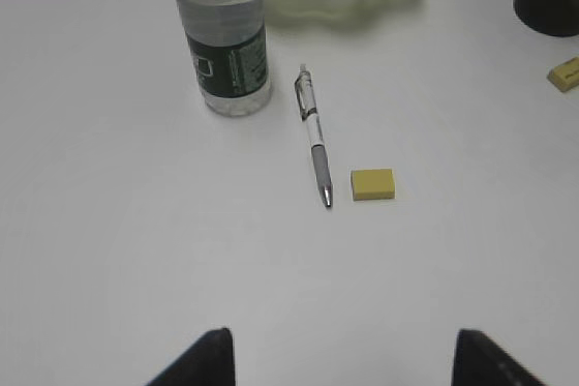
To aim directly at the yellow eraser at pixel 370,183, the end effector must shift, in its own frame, down.
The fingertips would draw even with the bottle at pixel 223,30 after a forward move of 27.5 cm.
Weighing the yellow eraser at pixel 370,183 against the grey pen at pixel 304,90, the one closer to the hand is the yellow eraser.
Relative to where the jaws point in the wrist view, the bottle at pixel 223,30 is 7.5 cm up.
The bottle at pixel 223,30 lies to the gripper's left.
